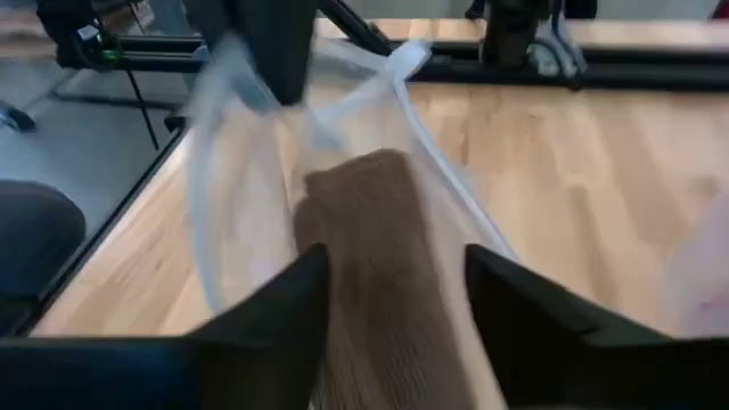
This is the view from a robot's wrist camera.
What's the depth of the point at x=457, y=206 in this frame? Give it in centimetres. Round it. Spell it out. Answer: Thirty-two centimetres.
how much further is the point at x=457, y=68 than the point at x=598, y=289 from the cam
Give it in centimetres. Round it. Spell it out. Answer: Nineteen centimetres.
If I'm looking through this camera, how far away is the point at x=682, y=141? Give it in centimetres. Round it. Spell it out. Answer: Thirty-five centimetres.
